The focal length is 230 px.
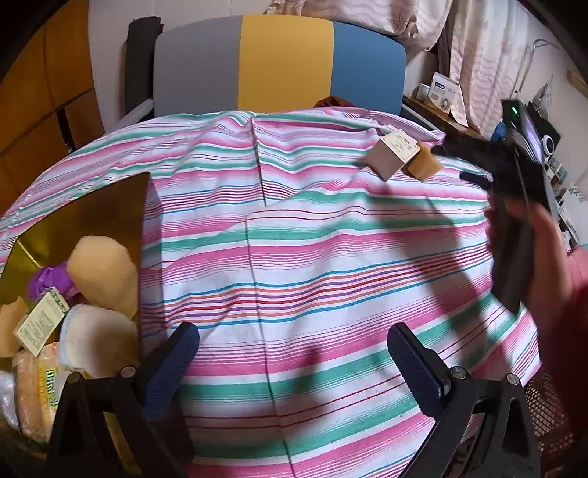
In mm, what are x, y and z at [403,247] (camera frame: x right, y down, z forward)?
(124, -11, 231)

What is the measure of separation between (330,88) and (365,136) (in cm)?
56.6

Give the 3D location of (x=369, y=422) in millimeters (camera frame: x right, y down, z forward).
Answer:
(57, 122, 126)

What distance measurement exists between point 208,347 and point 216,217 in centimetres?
13.6

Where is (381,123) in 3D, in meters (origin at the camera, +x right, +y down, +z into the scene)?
(0.222, -0.334, 0.459)

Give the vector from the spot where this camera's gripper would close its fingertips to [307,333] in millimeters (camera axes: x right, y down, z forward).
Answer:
(12, 24, 36)

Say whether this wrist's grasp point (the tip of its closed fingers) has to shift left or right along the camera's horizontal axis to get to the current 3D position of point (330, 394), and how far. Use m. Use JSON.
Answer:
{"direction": "right", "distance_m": 0.028}

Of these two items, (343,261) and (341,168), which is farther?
(341,168)

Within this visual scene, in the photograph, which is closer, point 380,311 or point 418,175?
point 380,311

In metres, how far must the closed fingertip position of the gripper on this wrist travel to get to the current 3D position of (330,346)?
0.06

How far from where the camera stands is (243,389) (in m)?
0.14

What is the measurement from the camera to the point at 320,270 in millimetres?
202

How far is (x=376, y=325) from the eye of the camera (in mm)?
174

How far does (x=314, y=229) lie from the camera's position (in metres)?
0.23

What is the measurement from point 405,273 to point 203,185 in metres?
0.26

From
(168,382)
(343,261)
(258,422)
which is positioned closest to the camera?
(168,382)

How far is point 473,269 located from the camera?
22.9 cm

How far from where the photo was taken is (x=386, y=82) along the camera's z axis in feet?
2.39

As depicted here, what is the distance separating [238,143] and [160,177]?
138 millimetres

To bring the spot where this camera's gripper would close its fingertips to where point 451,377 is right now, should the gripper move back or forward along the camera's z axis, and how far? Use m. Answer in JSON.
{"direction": "back", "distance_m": 0.072}

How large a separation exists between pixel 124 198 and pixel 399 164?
1.213ft

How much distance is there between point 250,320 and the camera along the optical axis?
0.538 feet

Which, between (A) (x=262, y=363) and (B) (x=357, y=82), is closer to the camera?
(A) (x=262, y=363)

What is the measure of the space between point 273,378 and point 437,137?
86.9 cm

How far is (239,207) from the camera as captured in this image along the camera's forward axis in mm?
242

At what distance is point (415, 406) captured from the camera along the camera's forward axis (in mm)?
132

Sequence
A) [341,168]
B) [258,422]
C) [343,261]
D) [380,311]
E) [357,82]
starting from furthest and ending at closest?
[357,82], [341,168], [343,261], [380,311], [258,422]
